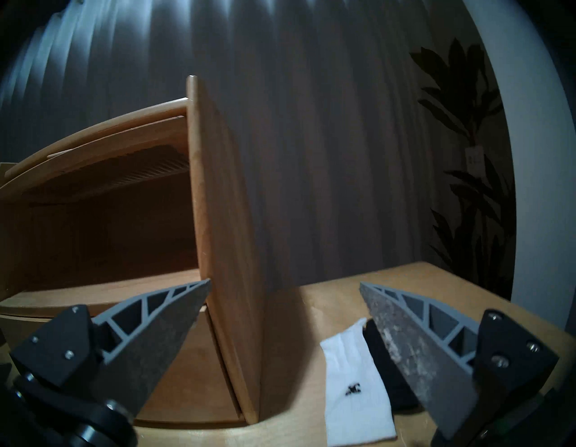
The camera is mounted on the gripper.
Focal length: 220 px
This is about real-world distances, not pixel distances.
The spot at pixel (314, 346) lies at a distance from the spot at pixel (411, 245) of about thirty-nine inches.
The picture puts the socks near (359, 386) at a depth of nine inches.
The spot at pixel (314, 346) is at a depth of thirteen inches.
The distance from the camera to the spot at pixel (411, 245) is forty-three inches.
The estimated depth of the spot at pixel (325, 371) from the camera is eleven inches.
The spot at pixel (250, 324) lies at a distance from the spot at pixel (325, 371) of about five inches.
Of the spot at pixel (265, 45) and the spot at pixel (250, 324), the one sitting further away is the spot at pixel (265, 45).
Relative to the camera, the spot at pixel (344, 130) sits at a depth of forty-one inches.
